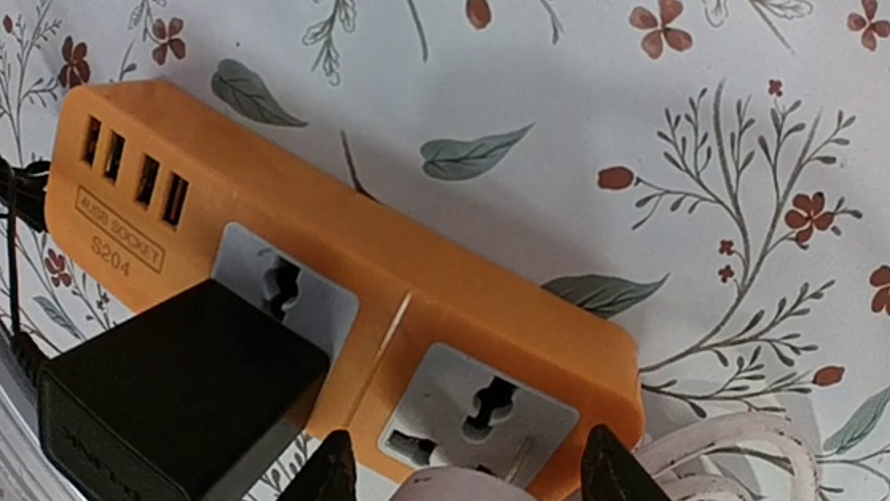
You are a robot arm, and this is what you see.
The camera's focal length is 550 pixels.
If you cut the photo in half but wanted to keep the black adapter, which half would you keep, left or right?
[1] left [2] right
-> [1]
Would taping a card over the right half of the image leave the black adapter mostly uncovered?
[1] no [2] yes
-> [2]
